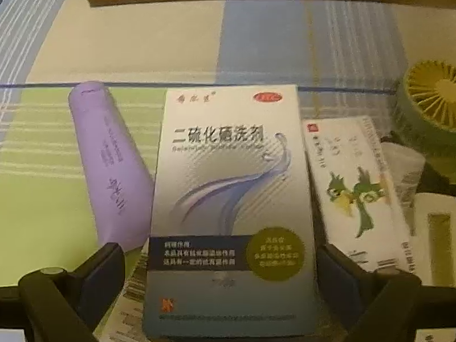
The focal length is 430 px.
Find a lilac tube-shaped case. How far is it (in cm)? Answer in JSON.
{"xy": [118, 180], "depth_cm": 24.1}
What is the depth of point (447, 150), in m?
0.255
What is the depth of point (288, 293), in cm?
14.7
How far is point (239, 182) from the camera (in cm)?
17.5
